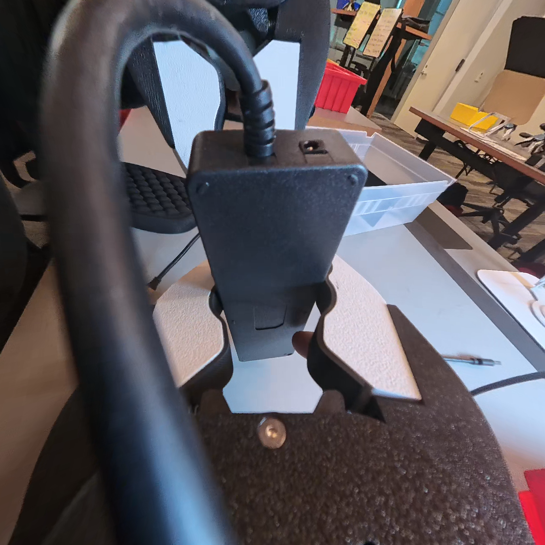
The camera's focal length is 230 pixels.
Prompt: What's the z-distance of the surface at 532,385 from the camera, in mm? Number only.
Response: 278

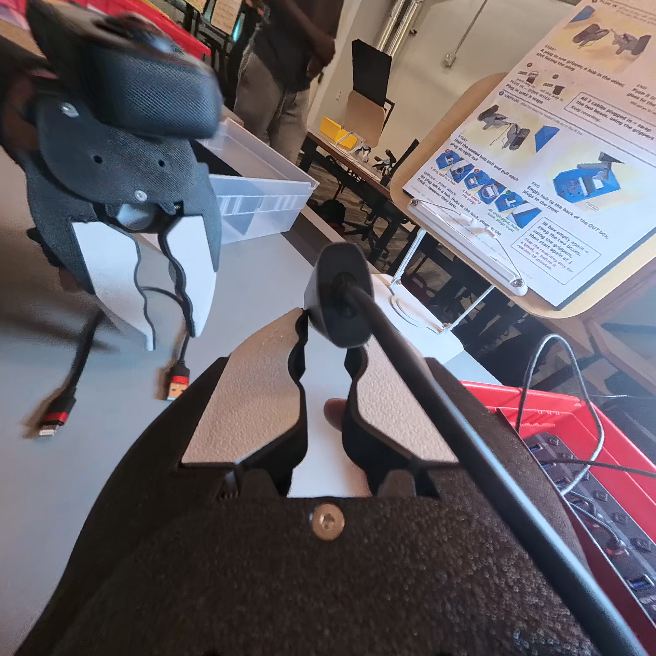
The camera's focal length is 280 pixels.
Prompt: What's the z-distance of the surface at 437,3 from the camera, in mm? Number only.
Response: 3745

